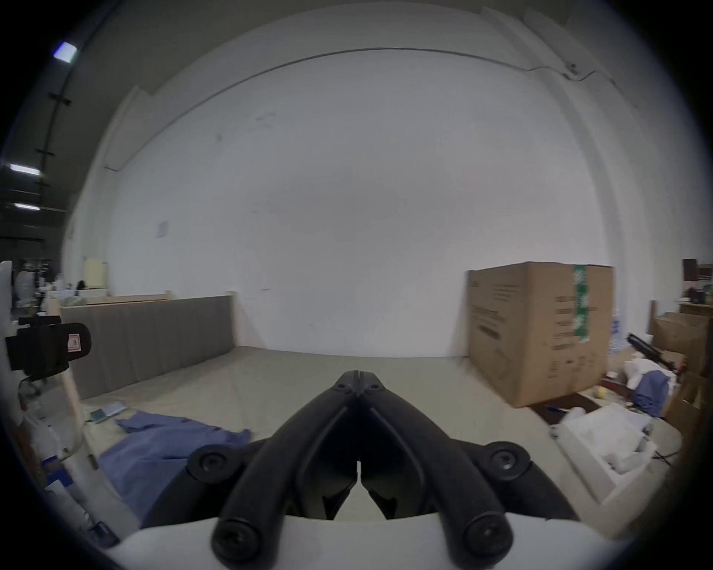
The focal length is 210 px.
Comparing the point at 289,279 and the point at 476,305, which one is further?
the point at 289,279

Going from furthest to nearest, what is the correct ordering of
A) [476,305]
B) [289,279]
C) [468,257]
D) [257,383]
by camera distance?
[289,279] > [468,257] > [476,305] > [257,383]

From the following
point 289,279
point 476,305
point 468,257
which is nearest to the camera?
point 476,305

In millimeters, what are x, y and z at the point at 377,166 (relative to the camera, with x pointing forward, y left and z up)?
(1195, -131, 747)

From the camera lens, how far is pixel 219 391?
25.98 inches

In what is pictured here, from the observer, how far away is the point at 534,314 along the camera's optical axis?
0.503 meters

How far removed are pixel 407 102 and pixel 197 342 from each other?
6.956 ft

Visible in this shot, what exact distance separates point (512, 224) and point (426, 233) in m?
0.581

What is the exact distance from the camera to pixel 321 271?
125.8 cm

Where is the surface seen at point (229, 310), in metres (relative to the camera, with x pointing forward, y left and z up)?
(1.276, 0.869, -0.174)

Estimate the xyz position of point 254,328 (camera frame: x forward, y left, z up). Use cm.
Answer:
(134.1, 70.8, -30.0)

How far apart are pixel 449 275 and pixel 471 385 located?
624 mm

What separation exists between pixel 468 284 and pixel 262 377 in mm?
1180

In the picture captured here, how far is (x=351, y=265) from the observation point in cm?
122.7

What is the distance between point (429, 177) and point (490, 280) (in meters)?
0.742

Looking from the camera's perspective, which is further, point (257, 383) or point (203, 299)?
point (203, 299)

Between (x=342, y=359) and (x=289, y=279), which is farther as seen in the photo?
(x=289, y=279)

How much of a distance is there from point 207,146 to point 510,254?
8.868 feet

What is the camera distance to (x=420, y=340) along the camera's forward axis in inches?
45.70

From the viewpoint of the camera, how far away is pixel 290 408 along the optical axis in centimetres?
62.0

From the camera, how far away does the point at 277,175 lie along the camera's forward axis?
4.272ft

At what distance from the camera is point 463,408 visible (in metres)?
0.578

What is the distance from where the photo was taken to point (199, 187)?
1436 millimetres
